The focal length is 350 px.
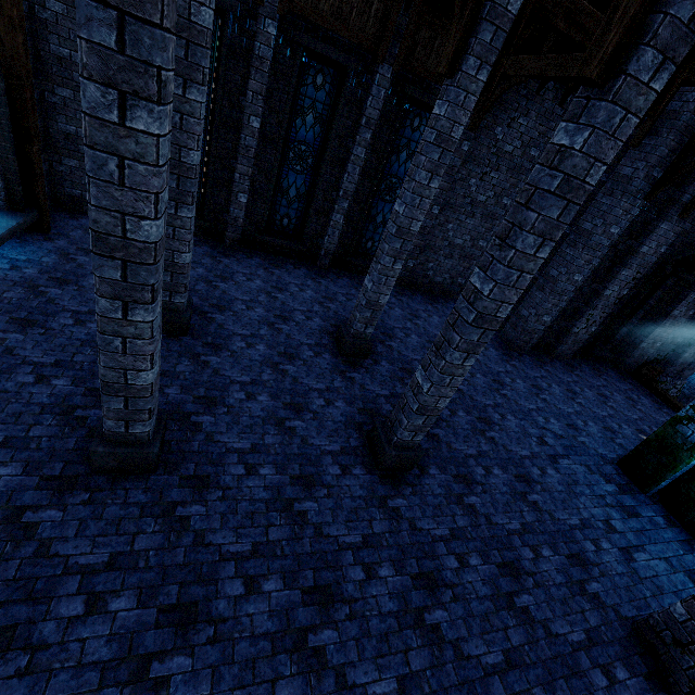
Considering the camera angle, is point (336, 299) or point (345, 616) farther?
point (336, 299)

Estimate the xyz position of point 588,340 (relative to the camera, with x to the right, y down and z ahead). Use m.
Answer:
(8.91, -0.26, 12.87)

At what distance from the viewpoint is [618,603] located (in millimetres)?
5383

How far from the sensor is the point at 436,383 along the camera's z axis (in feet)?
16.2

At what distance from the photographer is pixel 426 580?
4668 mm

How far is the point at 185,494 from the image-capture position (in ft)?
14.8

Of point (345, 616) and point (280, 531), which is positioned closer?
point (345, 616)

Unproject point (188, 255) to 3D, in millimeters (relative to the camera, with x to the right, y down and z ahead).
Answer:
(-2770, -1598, 6051)

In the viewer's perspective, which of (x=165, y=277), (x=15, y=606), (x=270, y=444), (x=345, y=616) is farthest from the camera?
(x=165, y=277)

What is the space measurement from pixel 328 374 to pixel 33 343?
16.6 feet

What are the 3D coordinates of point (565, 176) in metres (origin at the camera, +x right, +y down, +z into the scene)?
(2.16, -1.70, 3.45)

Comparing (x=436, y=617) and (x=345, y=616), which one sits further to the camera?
(x=436, y=617)

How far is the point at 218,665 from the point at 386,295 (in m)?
6.23

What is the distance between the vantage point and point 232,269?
32.1 ft

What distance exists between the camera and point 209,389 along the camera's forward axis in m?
6.04

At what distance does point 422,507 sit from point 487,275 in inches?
147

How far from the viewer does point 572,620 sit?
16.1 feet

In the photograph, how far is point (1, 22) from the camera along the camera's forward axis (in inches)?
238

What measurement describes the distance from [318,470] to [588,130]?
529 centimetres

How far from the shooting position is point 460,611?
4.50 metres

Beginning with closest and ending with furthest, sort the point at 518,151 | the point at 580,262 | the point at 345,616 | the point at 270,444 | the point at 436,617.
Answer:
the point at 345,616, the point at 436,617, the point at 270,444, the point at 580,262, the point at 518,151

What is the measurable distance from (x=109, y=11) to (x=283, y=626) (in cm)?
535

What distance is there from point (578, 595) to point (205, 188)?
12318 millimetres
